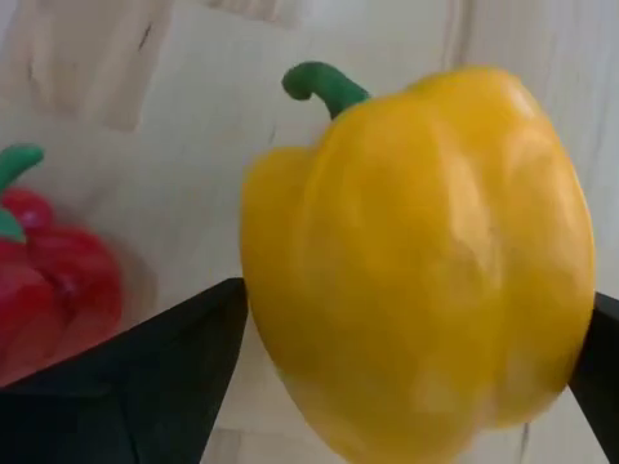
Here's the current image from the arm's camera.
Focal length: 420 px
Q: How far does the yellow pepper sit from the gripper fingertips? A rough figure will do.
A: approximately 4 centimetres
